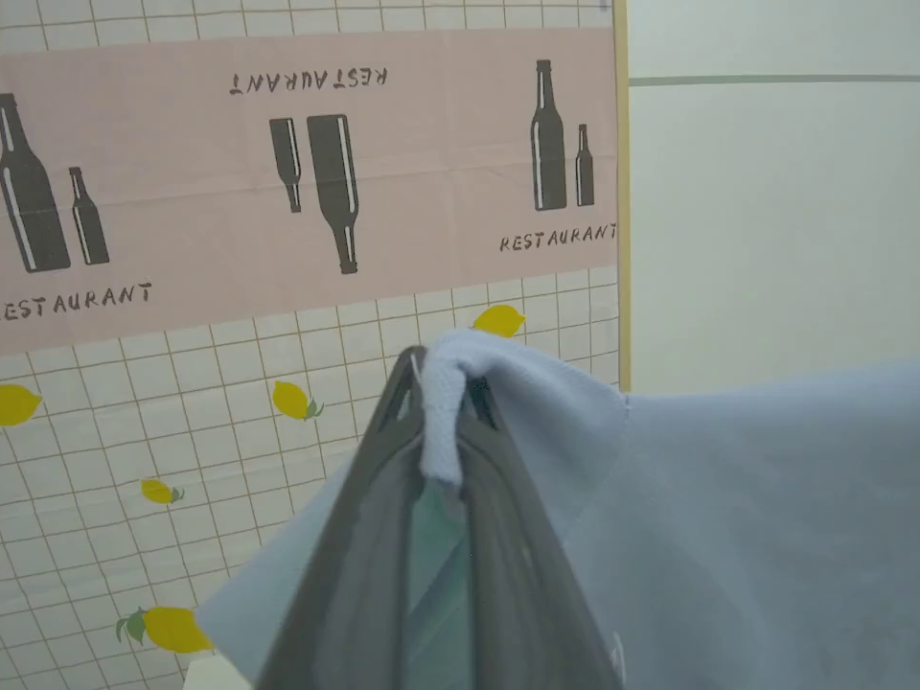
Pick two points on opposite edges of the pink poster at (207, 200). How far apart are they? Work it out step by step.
Actual span ≈ 29.5 cm
Edges: (187, 42), (223, 320)
Span in pixels = √((223 − 187)² + (320 − 42)²) = 280 px
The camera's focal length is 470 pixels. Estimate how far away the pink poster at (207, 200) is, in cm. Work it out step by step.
Depth = focal length × actual span / span in pixels = 470 × 29.5 / 280 = 49.5 cm
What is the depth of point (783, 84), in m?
0.845
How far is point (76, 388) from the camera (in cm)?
52.2
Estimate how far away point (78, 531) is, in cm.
55.8
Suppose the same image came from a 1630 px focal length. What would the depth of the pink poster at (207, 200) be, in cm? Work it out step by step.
Depth = focal length × actual span / span in pixels = 1630 × 29.5 / 280 = 171.7 cm
